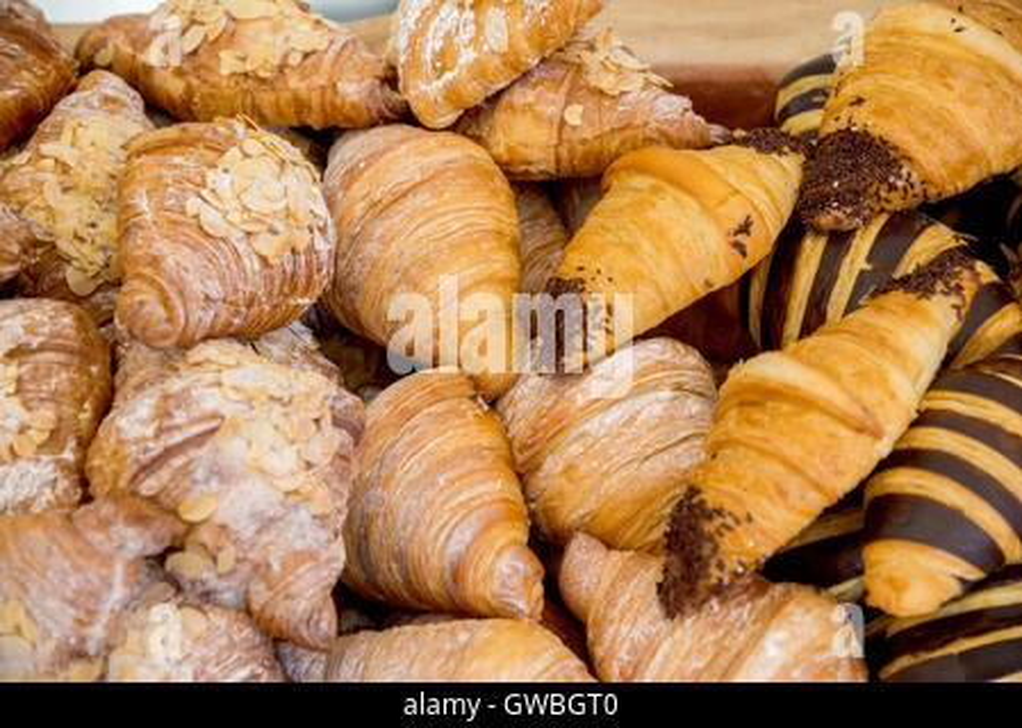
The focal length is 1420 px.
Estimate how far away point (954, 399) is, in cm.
44.6
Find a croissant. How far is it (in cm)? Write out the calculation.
Pixel: (811, 428)
Endpoints: (661, 592), (966, 255)
Size in the image = sqrt((966 - 661)^2 + (592 - 255)^2) = 455 px
True size: about 14.0 cm
Depth = focal length * true size / size in the image = 1420 * 14.0 / 455 = 43.7 cm
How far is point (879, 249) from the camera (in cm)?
49.7
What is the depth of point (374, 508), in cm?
47.9
